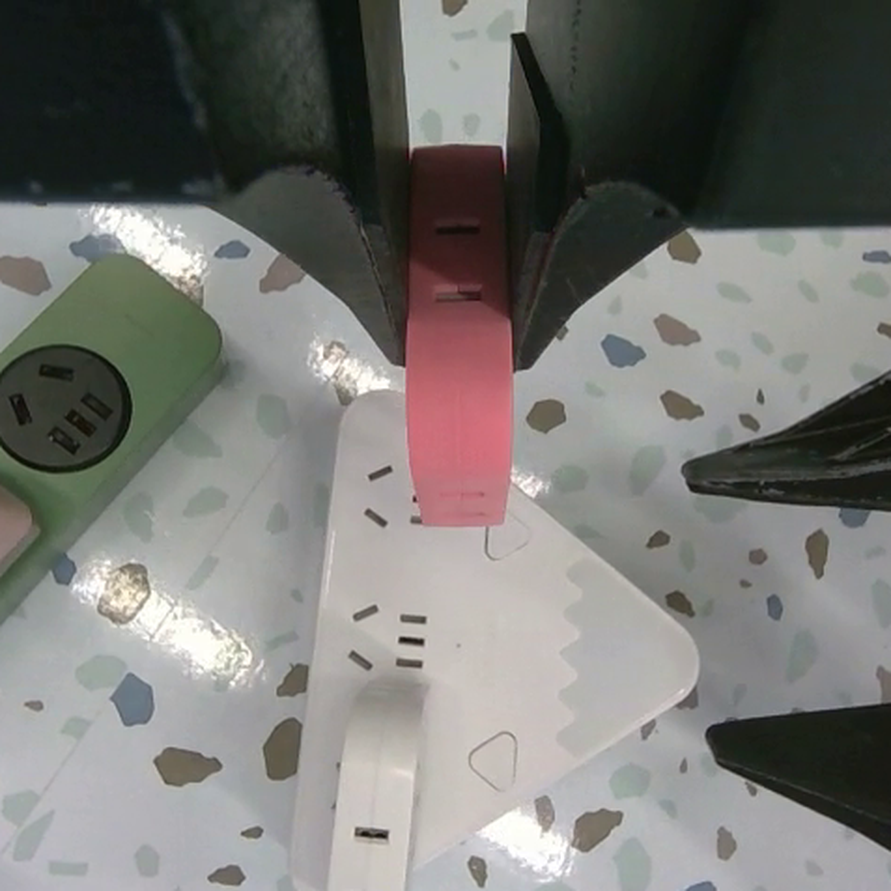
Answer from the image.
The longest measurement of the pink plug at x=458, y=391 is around 7 centimetres.
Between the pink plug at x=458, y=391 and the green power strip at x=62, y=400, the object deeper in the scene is the green power strip.
